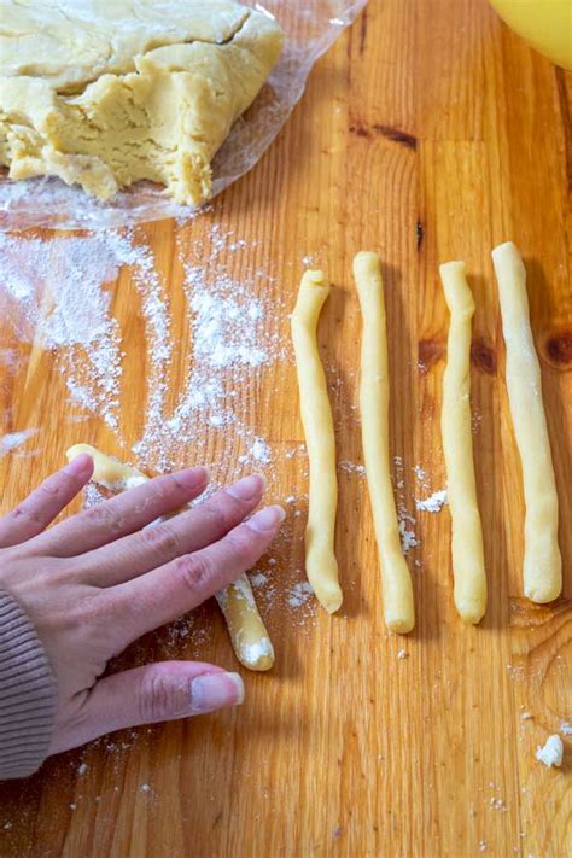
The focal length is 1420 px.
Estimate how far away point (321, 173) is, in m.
0.615
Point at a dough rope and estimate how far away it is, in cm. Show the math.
Pixel: (379, 443)
Edges: (365, 251), (397, 631)
Apparent size = √((397 − 365)² + (631 − 251)²) = 381 px
Physical size ≈ 14.3 cm
Distance from the camera = focal length × physical size / apparent size = 1420 × 14.3 / 381 = 53.3 cm
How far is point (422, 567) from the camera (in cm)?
51.1
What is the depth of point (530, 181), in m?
0.608
